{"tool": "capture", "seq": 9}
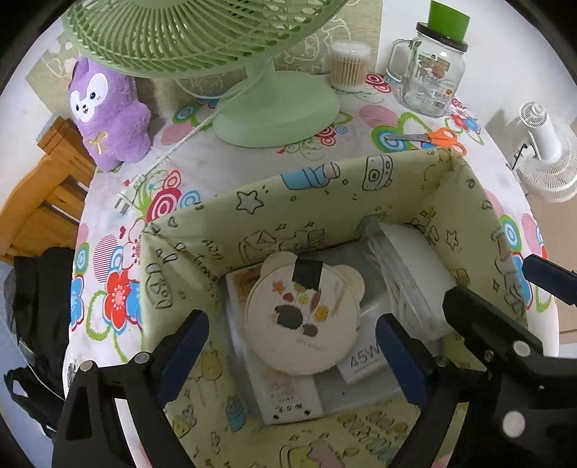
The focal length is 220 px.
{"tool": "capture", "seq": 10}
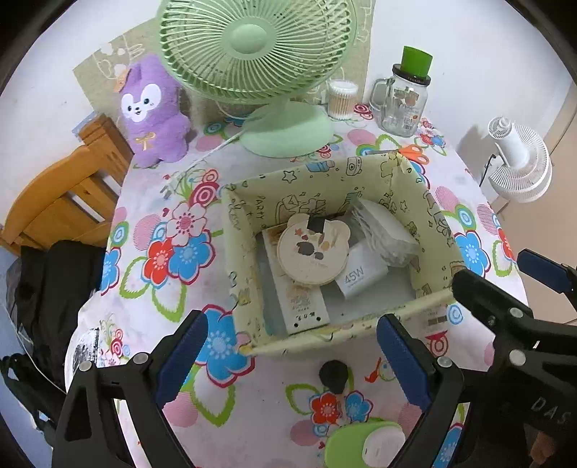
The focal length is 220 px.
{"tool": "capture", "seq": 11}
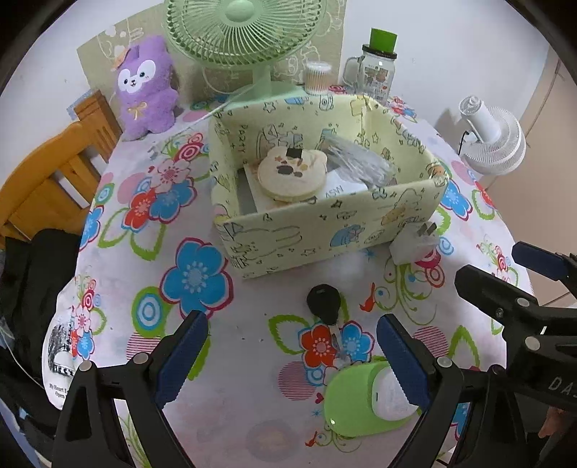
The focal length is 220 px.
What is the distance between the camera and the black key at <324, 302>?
Around 206 mm.
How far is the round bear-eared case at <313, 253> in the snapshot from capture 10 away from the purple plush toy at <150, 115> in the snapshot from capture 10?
I get 359 mm.
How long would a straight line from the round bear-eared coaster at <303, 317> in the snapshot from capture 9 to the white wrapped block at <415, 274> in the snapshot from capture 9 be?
It comes to 73 mm.
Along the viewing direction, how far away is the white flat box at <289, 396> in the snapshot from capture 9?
Roughly 131 mm from the viewpoint.
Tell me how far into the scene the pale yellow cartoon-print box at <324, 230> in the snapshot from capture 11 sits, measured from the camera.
164 mm, roughly.
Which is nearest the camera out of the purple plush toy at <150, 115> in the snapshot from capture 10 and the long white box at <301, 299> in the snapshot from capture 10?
That's the long white box.
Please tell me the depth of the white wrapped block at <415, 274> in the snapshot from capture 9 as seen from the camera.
Roughly 112 mm.
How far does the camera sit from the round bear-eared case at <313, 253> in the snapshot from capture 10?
It's 227 mm away.
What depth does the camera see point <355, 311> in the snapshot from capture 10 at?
Looks like 235 mm.
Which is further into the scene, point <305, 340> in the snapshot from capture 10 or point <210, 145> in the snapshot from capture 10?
The farther one is point <210, 145> in the snapshot from capture 10.
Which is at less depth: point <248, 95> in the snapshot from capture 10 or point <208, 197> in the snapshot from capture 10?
The closer one is point <248, 95> in the snapshot from capture 10.
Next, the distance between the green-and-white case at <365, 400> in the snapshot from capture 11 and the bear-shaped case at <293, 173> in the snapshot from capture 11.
Somewhere around 235 mm.
